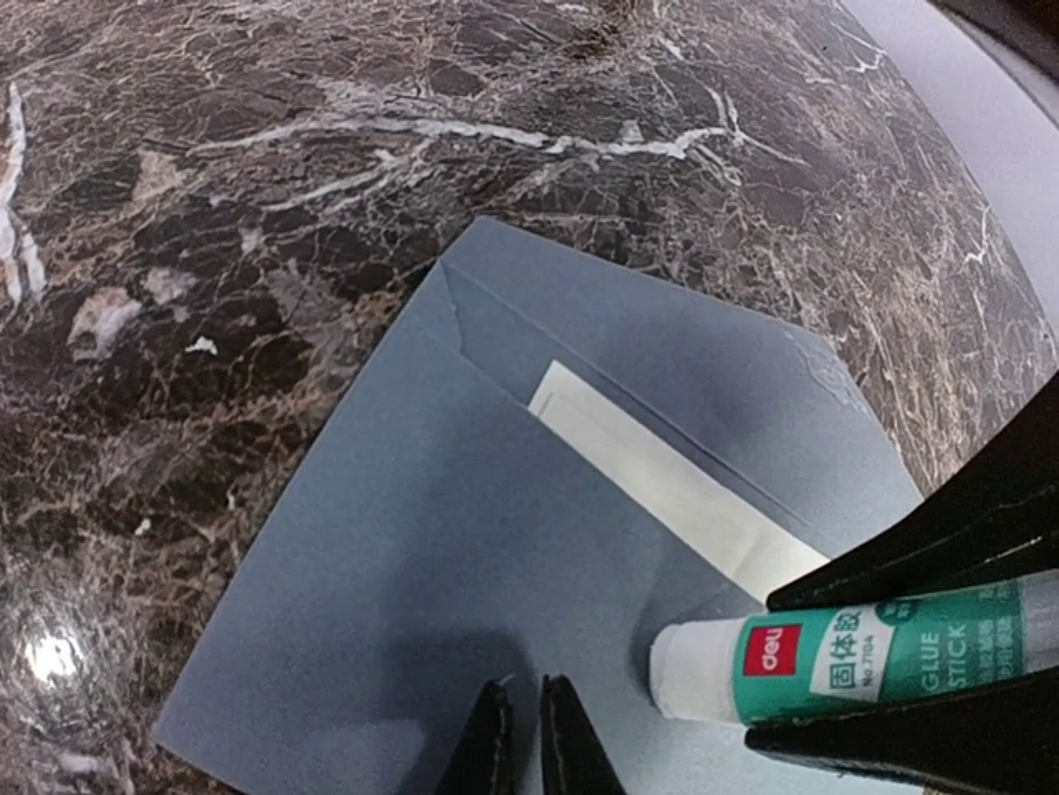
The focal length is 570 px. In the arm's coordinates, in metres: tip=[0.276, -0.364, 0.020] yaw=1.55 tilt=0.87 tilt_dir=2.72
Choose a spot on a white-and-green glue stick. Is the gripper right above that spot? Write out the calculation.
White-and-green glue stick: pixel (800, 663)
Going straight down, the gripper lands at: (513, 695)
Gap right in the picture ≈ 0.034 m
Gap up in the picture ≈ 0.004 m
Picture right, in the arm's axes = (cos(yaw), sin(yaw)) = (cos(1.55), sin(1.55)) = (0.021, 1.000)
Picture up, in the arm's axes = (-sin(yaw), cos(yaw)) = (-1.000, 0.021)
Move = gap right × picture right + gap up × picture up = 0.034 × (0.021, 1.000) + 0.004 × (-1.000, 0.021) = (-0.003, 0.034) m
New position = tip + move = (0.276, -0.364) + (-0.003, 0.034) = (0.273, -0.330) m
Distance to move = √((-0.003)² + 0.034²) = 0.034 m
Lined up (within 0.02 m)? 0.034 ≥ 0.02, so no
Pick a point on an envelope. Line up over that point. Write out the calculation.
Envelope: pixel (583, 454)
Going straight down, the gripper lands at: (513, 695)
Gap right in the picture ≈ 0.016 m
Gap up in the picture ≈ 0.049 m
Picture right, in the arm's axes = (cos(yaw), sin(yaw)) = (cos(1.55), sin(1.55)) = (0.021, 1.000)
Picture up, in the arm's axes = (-sin(yaw), cos(yaw)) = (-1.000, 0.021)
Move = gap right × picture right + gap up × picture up = 0.016 × (0.021, 1.000) + 0.049 × (-1.000, 0.021) = (-0.049, 0.017) m
New position = tip + move = (0.276, -0.364) + (-0.049, 0.017) = (0.227, -0.347) m
Distance to move = √((-0.049)² + 0.017²) = 0.052 m
Lined up already (within 0.02 m)? 0.052 ≥ 0.02, so no
